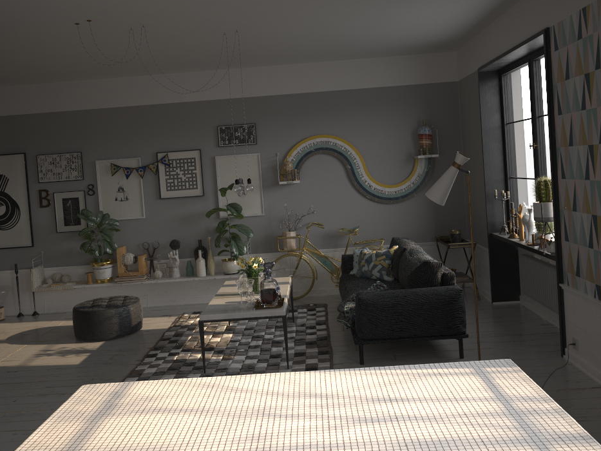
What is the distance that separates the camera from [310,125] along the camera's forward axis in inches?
286

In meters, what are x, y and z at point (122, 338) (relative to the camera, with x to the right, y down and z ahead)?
(-1.89, 1.19, 6.10)

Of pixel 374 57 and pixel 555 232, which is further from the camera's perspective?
pixel 374 57

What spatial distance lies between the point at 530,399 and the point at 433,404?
0.34 m

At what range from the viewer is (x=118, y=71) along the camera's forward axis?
6.80 m

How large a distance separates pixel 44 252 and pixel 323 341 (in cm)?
420

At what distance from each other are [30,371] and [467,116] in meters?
5.46

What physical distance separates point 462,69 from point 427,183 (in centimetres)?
148

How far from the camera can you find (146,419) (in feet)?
7.00

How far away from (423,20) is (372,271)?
8.59 ft

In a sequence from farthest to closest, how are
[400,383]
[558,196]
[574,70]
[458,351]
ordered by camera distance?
[458,351]
[558,196]
[574,70]
[400,383]

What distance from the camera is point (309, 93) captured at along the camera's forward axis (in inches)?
284

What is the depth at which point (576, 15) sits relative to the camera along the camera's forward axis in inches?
156

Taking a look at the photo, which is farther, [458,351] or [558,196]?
[458,351]

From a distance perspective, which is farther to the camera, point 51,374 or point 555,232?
point 51,374

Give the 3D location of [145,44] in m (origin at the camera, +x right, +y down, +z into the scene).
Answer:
(-1.55, -1.80, 5.55)

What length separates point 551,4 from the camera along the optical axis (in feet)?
14.2

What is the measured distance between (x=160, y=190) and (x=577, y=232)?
16.3ft

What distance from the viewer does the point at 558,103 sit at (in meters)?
4.38

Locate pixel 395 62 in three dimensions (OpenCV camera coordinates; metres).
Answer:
(1.21, -2.08, 7.15)

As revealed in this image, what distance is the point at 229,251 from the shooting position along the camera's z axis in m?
7.44

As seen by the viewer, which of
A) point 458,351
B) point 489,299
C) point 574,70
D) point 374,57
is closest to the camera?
point 574,70

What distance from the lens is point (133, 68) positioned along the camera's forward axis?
6.71 m
